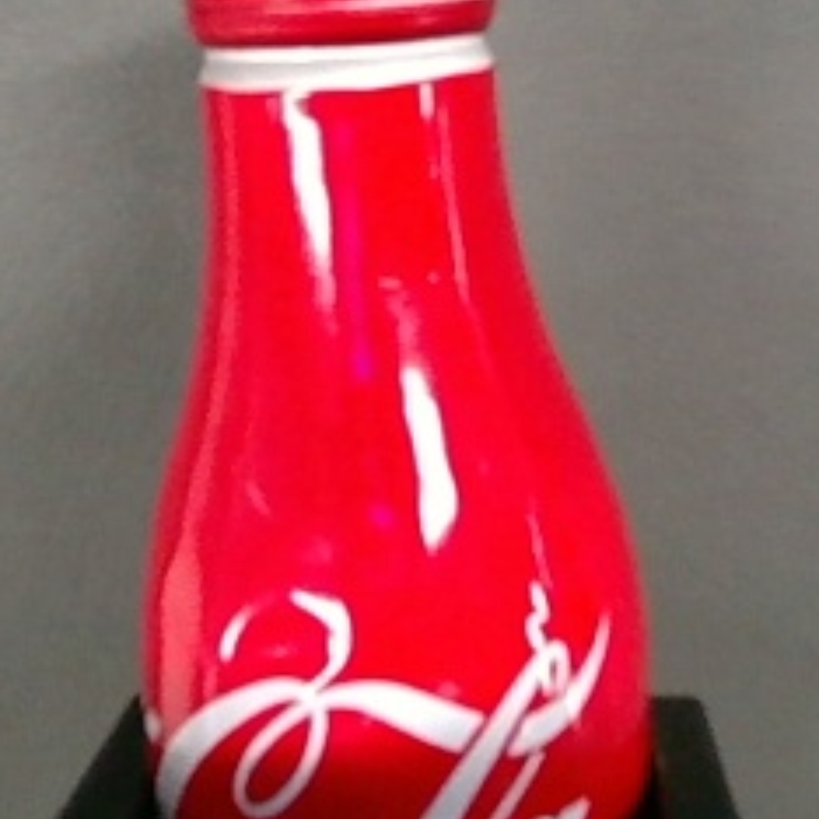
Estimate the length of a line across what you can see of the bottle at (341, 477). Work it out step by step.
Actual size: about 4.0 cm
Endpoints: (169, 477), (607, 477)
Apparent size = 607 - 169 = 438 px
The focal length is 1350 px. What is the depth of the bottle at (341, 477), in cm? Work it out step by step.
Distance from the camera = focal length * actual size / apparent size = 1350 * 4.0 / 438 = 12.3 cm
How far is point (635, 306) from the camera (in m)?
0.219
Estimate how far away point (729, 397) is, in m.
0.224
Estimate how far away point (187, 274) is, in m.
0.207
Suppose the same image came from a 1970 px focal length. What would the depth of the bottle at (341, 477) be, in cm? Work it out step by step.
Distance from the camera = focal length * actual size / apparent size = 1970 * 4.0 / 438 = 18.0 cm
